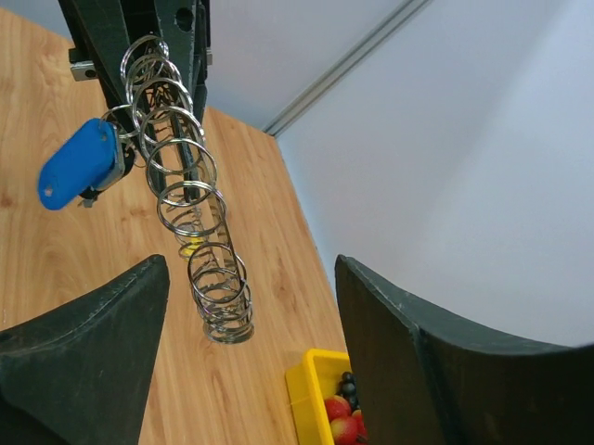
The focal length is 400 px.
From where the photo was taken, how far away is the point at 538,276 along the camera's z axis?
0.643 m

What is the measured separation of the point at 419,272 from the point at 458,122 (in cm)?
28.4

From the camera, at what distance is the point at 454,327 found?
0.086 metres

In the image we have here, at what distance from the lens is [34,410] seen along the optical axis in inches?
2.28

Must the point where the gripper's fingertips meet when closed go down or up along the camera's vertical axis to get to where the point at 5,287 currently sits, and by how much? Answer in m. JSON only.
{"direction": "down", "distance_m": 0.047}

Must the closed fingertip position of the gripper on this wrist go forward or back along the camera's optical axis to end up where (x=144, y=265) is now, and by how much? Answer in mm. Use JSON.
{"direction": "back", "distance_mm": 19}

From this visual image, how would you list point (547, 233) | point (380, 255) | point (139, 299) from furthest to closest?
point (380, 255) → point (547, 233) → point (139, 299)

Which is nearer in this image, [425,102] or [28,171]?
[28,171]

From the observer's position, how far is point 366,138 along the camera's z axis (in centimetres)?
87.3

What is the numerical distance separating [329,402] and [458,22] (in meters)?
0.730

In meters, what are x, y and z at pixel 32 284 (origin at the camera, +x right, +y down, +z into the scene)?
(-0.272, 0.064, 0.381)

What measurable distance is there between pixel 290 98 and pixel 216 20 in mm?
284

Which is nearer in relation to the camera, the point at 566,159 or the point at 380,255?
the point at 566,159

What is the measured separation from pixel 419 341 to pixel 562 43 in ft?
2.606

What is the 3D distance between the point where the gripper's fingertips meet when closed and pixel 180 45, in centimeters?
10.2

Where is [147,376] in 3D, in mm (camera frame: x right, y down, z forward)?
(-46, 47, 117)

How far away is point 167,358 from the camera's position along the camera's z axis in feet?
1.507

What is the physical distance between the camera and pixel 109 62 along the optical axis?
16.3 cm

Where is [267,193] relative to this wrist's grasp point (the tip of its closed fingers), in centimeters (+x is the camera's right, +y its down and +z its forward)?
(-4.2, -7.9, 69.0)

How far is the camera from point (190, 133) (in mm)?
181

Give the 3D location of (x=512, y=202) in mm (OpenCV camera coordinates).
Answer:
(349, -33, 685)

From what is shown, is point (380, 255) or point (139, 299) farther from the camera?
point (380, 255)

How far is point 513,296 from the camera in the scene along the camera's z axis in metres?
0.658

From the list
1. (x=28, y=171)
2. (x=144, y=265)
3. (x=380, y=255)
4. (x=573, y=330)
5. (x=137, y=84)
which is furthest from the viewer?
(x=380, y=255)

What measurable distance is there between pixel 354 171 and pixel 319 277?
0.241m

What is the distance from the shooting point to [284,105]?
0.984 meters

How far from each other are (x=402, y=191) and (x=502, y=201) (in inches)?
6.88
